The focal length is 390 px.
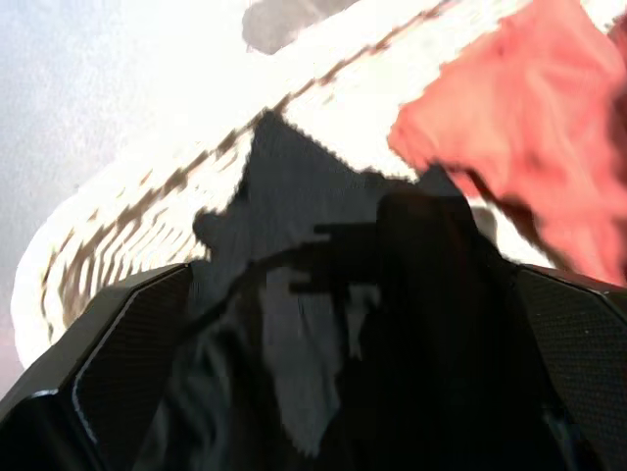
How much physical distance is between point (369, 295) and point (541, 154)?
0.089 m

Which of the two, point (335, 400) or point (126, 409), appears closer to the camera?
point (126, 409)

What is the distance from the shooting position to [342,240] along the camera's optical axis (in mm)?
163

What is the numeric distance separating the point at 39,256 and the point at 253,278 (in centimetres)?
8.3

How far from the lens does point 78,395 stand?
6.3cm

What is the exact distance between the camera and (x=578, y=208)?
14.7cm

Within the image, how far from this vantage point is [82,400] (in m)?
0.064

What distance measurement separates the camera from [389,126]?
0.584 feet

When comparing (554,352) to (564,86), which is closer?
(554,352)

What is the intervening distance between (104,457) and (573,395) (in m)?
0.097

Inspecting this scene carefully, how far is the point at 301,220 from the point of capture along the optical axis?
0.166 m

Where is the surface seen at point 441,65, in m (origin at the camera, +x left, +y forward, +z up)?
(-0.058, 0.171, 0.078)

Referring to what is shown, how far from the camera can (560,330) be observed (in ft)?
0.293

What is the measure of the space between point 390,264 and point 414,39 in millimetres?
95

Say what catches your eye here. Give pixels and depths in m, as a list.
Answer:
- black garment [295,295]: 0.165 m

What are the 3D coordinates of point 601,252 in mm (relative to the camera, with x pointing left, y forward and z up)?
(-109, 144, -5)

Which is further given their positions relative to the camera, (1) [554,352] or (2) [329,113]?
(2) [329,113]

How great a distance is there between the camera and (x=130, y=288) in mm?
89
